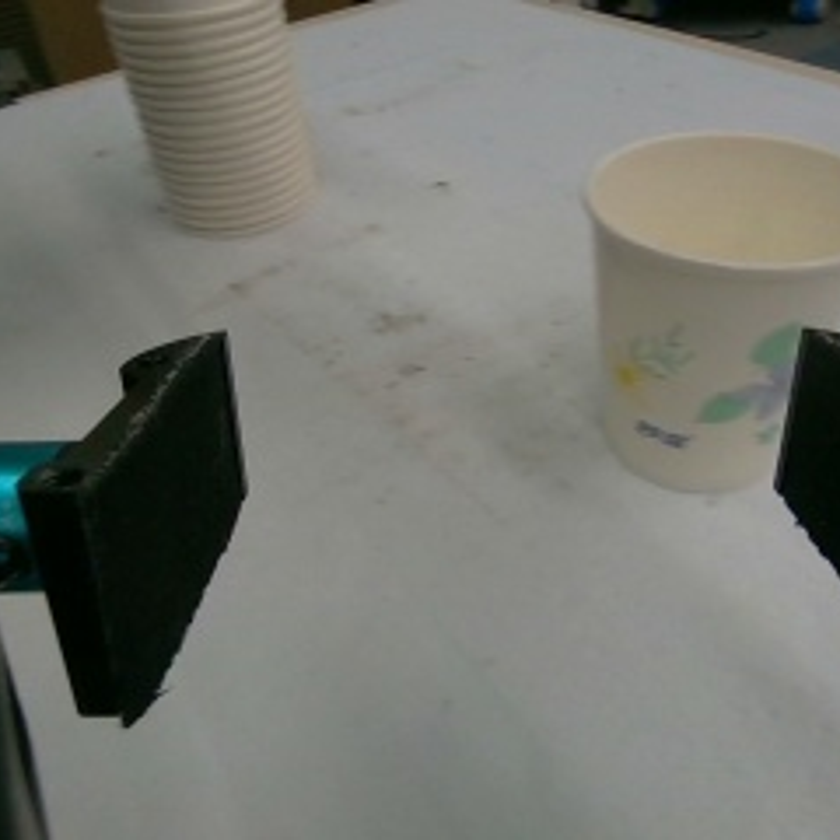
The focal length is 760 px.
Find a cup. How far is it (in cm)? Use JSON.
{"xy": [743, 218], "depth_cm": 21.5}
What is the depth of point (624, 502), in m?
0.219
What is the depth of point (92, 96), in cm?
50.7
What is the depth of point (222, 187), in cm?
33.7
